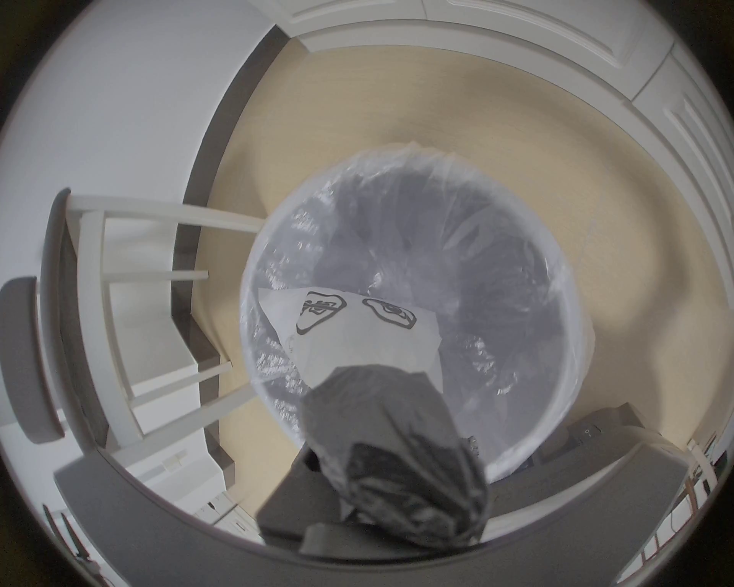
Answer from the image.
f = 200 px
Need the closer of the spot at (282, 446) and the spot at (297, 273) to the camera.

The spot at (297, 273), I think.

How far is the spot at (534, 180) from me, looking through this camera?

It's 22.7 cm away.

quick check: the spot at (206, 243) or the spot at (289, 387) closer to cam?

I'd say the spot at (289, 387).

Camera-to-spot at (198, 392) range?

57.2 cm, roughly.

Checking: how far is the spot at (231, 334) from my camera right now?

Depth: 56.7 cm.

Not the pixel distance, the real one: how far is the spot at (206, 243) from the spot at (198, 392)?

Roughly 57.0 cm.

